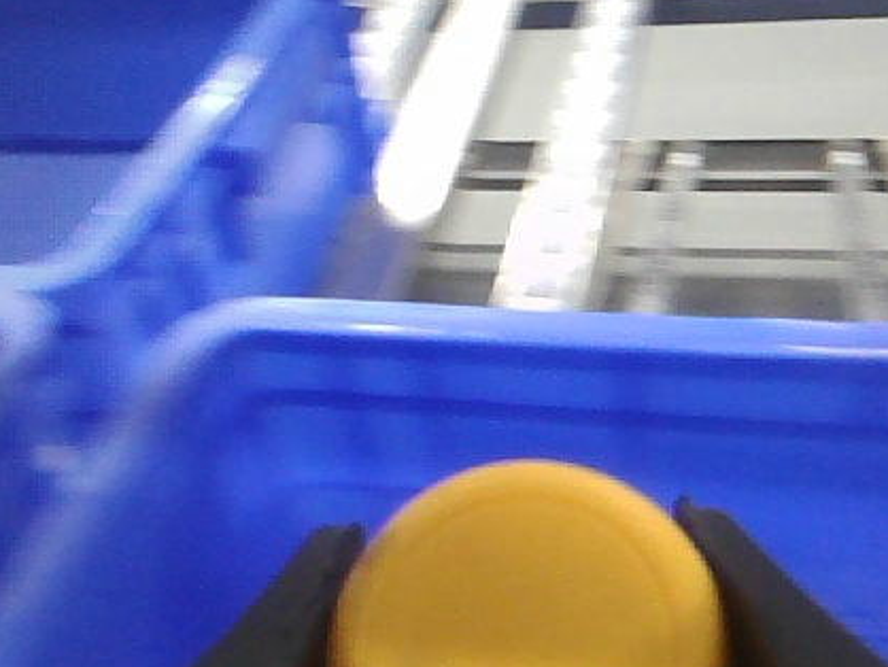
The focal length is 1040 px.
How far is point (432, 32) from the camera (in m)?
0.870
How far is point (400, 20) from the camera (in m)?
0.840
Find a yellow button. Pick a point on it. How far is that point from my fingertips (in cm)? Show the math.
Where the fingertips would meet: at (525, 596), depth: about 11.7 cm
Yellow button: at (532, 651), depth: about 9.5 cm
Ahead = object depth - fingertip depth = 9.5 - 11.7 = -2.2 cm
Right of the fingertips: about 0.0 cm
Down from the fingertips: about -0.1 cm
Distance = sqrt(ahead^2 + right^2 + down^2) = sqrt((-2.2)^2 + 0.0^2 + (-0.1)^2) = 2.2 cm
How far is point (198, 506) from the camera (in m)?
0.334
